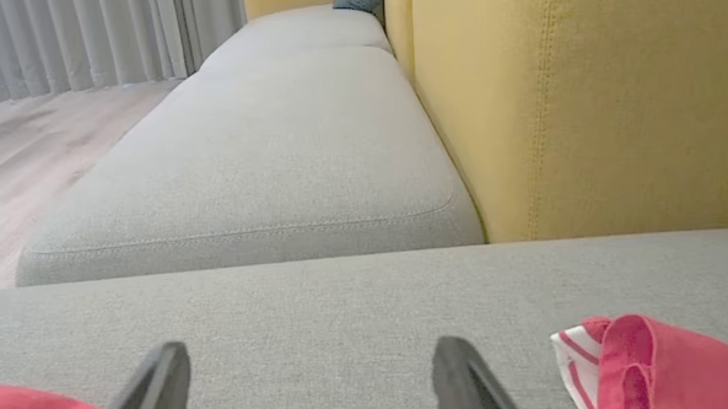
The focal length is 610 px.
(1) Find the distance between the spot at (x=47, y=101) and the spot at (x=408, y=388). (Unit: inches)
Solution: Looks like 152.0 in.
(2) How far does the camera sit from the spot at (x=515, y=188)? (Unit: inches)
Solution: It's roughly 25.5 in from the lens.
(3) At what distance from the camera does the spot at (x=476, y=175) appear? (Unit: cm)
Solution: Estimated at 75.5 cm.
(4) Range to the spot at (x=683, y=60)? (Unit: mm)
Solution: That's 561 mm.
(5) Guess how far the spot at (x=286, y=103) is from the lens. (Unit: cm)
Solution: Roughly 106.3 cm from the viewpoint.
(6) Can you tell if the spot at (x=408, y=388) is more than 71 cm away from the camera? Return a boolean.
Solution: False
